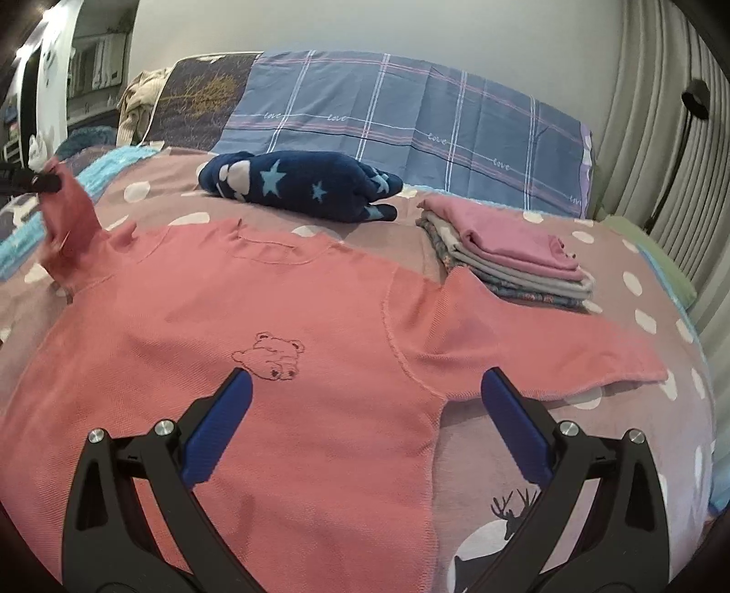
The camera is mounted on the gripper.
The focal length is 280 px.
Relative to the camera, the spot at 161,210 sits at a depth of 37 cm.
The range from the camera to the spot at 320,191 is 35 cm.
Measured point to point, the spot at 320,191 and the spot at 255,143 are 71 cm apart.
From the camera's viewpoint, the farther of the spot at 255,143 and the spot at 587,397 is the spot at 255,143.
